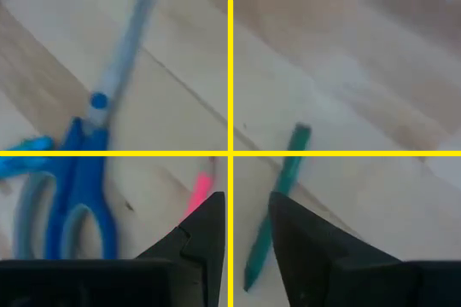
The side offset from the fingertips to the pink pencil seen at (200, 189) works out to 2.2 cm to the left.
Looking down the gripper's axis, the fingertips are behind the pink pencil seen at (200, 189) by 3.9 cm.
